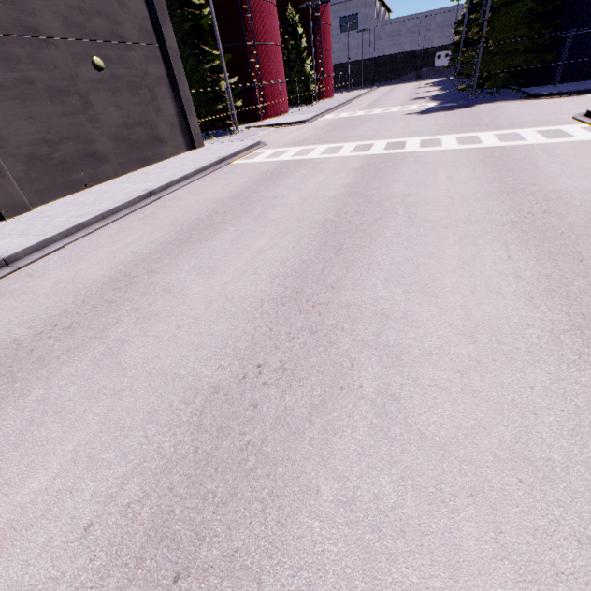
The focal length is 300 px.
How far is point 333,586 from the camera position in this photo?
6.47 feet

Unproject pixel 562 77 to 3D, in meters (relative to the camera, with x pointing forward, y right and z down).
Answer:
(22.15, 19.71, -16.11)

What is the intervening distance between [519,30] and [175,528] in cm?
3095

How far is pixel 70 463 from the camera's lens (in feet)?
9.59

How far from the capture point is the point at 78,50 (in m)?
11.8

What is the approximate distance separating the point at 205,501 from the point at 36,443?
6.89ft

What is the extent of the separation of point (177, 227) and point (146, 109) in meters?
11.0

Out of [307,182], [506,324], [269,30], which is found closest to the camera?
[506,324]

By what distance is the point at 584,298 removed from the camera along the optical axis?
3.87 metres

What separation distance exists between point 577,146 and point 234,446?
13.1 meters

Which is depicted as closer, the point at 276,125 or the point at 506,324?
the point at 506,324

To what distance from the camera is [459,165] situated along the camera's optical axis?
934 centimetres

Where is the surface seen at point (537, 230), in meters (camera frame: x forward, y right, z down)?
(5.45, 4.40, -1.18)

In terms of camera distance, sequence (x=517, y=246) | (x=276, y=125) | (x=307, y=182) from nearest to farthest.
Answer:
(x=517, y=246)
(x=307, y=182)
(x=276, y=125)

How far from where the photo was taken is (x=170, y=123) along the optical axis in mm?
16439

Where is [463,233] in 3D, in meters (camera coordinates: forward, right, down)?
(5.73, 3.21, -1.19)

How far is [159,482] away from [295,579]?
1.39m

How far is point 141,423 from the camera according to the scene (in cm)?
319

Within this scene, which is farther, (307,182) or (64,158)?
(64,158)

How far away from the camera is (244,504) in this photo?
2434 millimetres

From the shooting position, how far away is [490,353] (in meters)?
3.36

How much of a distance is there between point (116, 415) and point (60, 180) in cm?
1238

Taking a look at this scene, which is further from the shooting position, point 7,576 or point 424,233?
point 424,233
